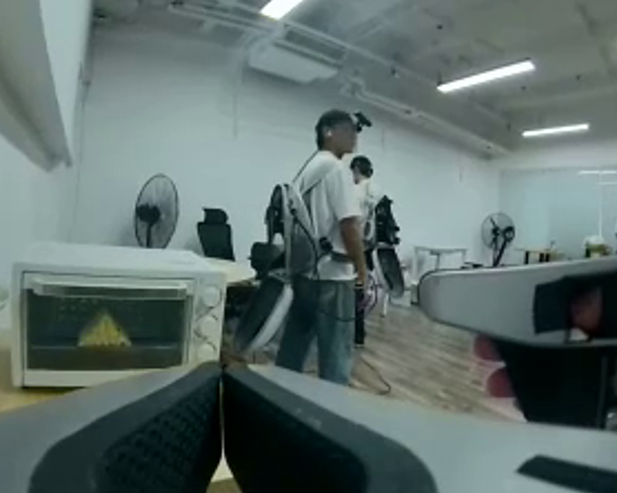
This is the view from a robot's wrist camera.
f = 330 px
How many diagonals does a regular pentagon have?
A regular pentagon has five diagonals.
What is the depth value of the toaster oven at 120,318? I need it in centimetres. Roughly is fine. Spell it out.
Sixty centimetres
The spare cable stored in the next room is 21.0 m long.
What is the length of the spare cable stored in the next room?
21.0 m
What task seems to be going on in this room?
Recording data with wearable, hand-held gripper gear
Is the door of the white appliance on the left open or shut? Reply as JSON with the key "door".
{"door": "shut"}
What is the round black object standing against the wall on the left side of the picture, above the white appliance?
A fan
